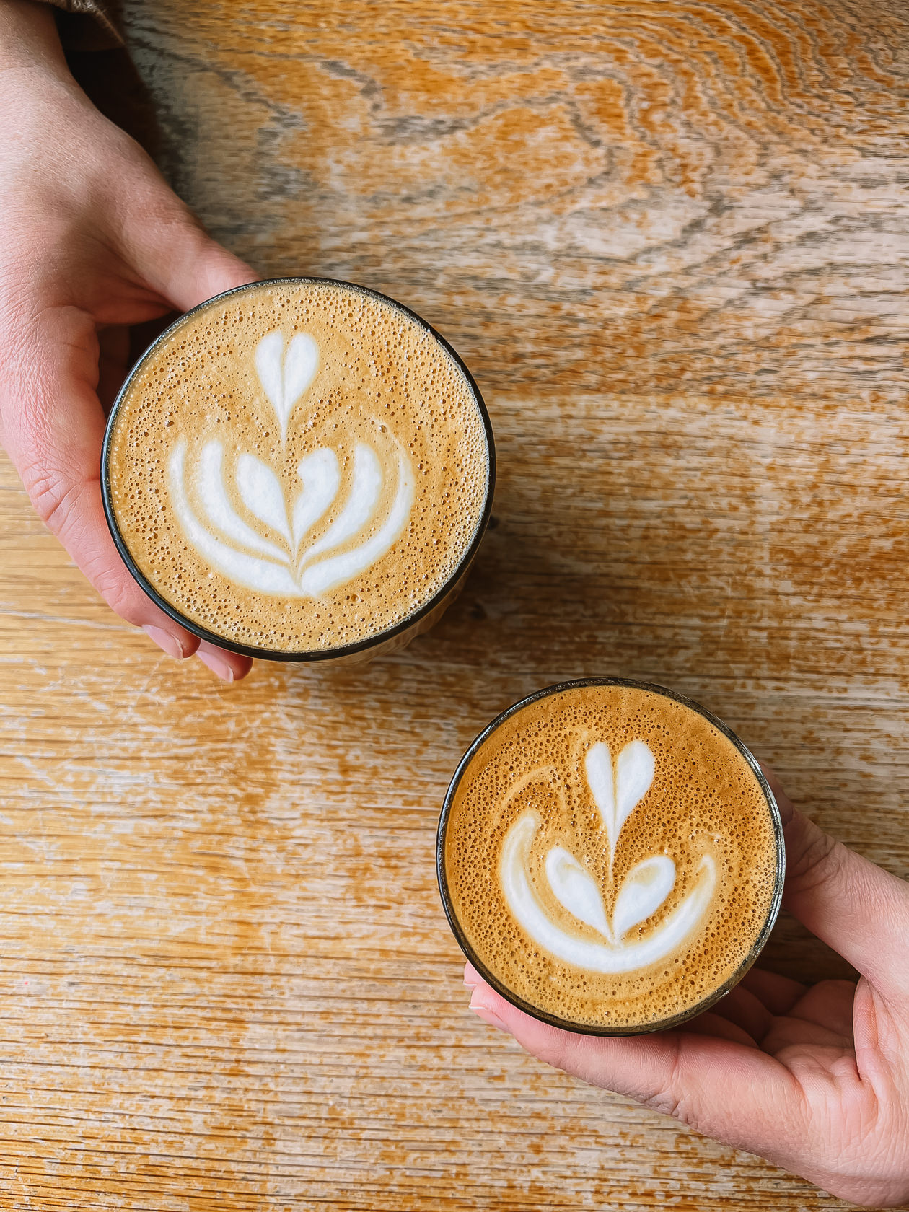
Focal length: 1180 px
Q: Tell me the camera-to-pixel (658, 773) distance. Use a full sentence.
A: Pixel (658, 773) sits 26.9 cm from the camera.
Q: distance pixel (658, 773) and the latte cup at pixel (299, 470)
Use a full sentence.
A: Pixel (658, 773) and the latte cup at pixel (299, 470) are 10.9 cm apart.
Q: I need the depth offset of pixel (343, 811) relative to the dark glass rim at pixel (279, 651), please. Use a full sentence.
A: From the camera, pixel (343, 811) is more distant than the dark glass rim at pixel (279, 651) by 5.6 cm.
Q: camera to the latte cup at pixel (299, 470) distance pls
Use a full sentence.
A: The camera sees the latte cup at pixel (299, 470) at a depth of 27.8 cm.
